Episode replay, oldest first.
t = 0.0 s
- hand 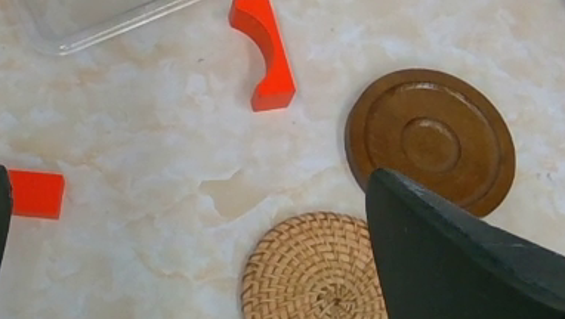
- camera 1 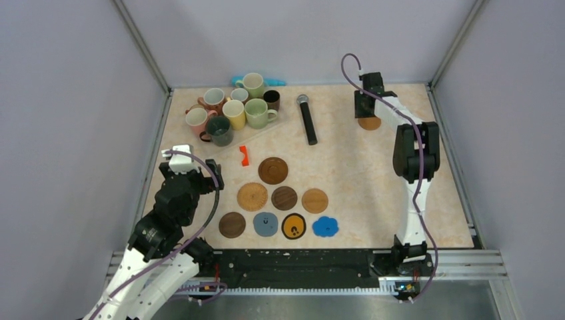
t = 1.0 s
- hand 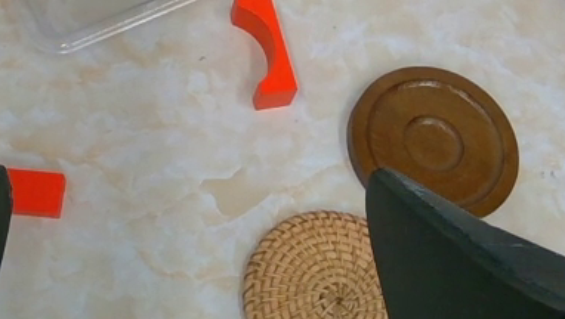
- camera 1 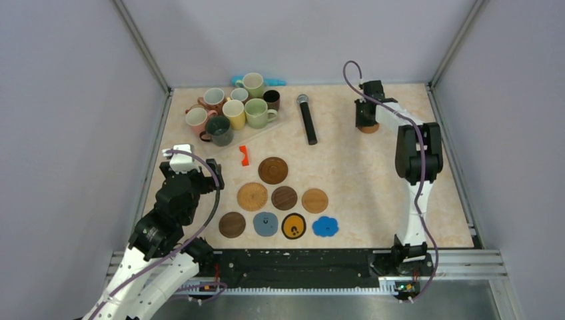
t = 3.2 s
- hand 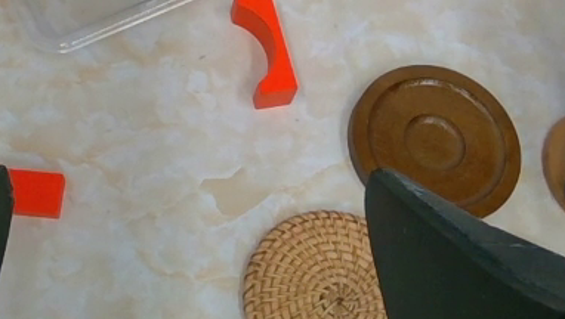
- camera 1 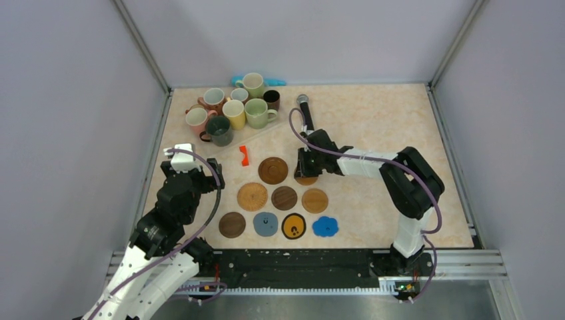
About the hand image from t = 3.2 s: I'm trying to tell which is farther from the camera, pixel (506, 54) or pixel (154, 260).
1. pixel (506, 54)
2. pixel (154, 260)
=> 1
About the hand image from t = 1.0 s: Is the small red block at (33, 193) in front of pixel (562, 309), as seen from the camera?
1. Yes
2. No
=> 2
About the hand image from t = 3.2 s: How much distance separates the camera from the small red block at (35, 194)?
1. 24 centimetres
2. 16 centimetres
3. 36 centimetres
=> 3
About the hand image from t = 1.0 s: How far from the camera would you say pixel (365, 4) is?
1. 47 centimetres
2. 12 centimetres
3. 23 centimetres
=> 1
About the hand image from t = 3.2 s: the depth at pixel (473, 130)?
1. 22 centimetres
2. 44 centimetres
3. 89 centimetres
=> 2
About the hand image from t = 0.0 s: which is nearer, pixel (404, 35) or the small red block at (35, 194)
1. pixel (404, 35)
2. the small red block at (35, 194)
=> 2
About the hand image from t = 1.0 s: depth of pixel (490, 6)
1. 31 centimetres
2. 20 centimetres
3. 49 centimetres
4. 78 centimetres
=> 3
